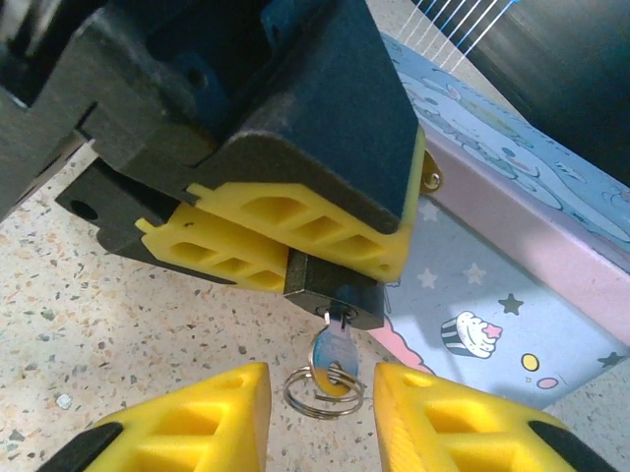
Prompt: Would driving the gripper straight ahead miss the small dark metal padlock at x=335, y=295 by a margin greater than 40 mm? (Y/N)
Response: N.

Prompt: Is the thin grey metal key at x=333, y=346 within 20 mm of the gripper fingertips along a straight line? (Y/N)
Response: Y.

